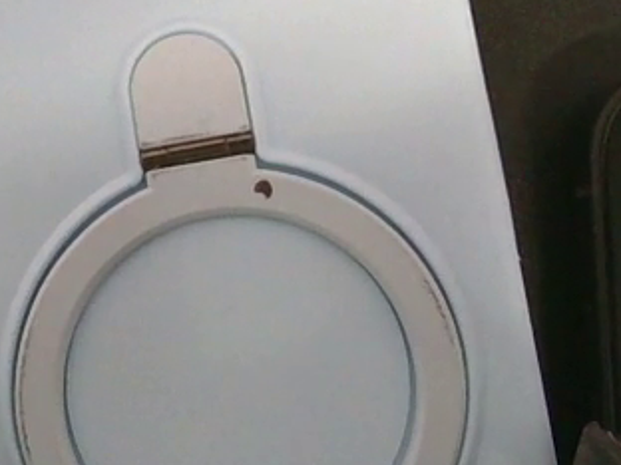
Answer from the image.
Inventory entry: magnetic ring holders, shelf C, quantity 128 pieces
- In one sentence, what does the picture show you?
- It shows a beige ring with a hinged, rounded tab at its top, set against a pale bluish-white surface next to a dark area.
- Distance between the point at column 223, row 80 and pixel column 430, row 78 please
I need it in centimetres.
- 2.6 centimetres
- How distant is pixel column 458, row 56 from pixel column 213, row 185? I need it in centimetres.
- 3.5 centimetres
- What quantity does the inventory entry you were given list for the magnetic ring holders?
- 128 pieces
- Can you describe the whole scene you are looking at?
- A pale, flat bluish-white object fills most of the view, with a beige ring and a round-topped tab joined by a brownish hinge on it. The ring has a small dark mark near the hinge and some scuffs along its edge. To the right, past the pale object's straight edge, the background is dark brown.
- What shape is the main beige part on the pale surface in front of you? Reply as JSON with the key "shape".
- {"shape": "ring"}
- Tell me the distance from the viewpoint to the point at column 223, row 80. I need it in centimetres.
- 9.9 centimetres
